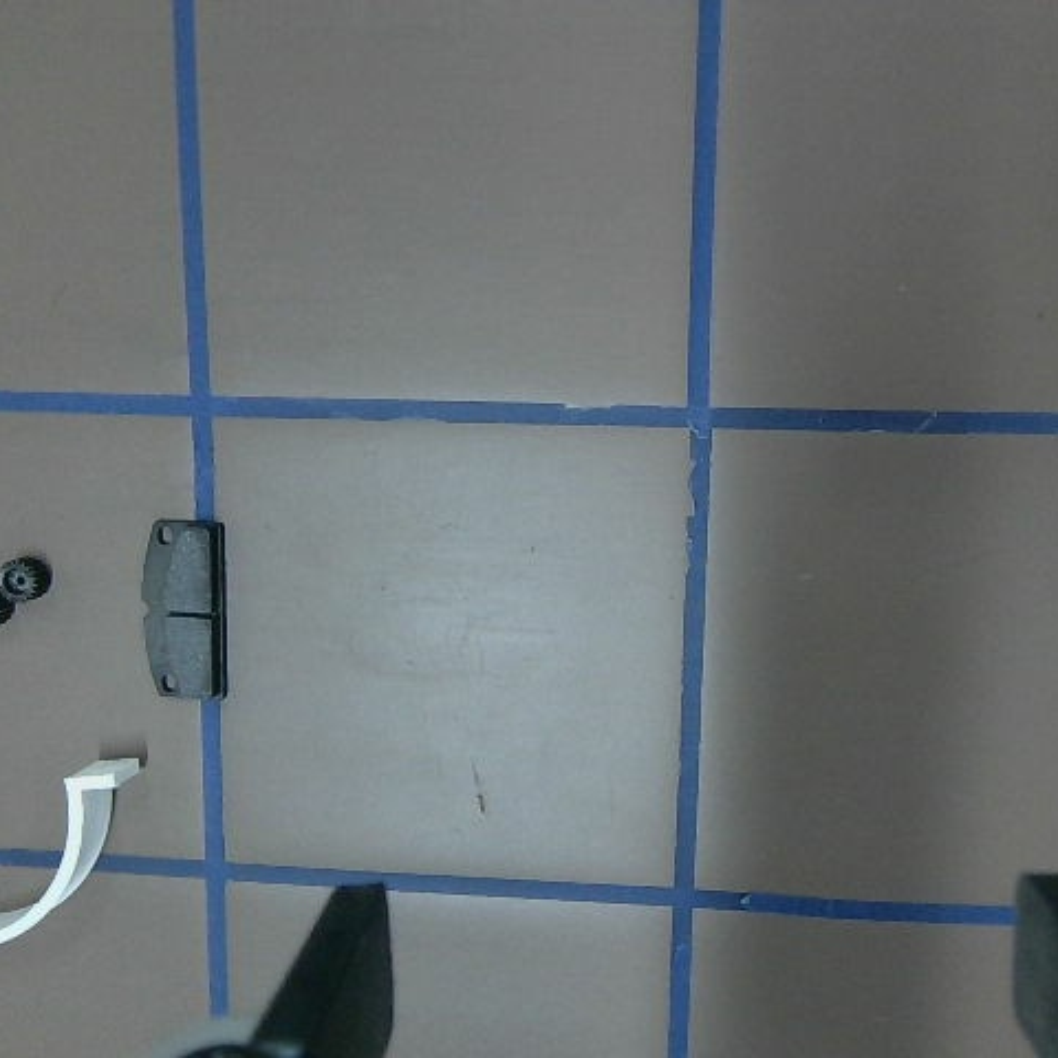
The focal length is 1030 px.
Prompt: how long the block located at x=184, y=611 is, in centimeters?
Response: 8.8 cm

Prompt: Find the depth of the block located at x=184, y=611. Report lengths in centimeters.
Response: 49.7 cm

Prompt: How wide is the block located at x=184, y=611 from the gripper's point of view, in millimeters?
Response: 40 mm

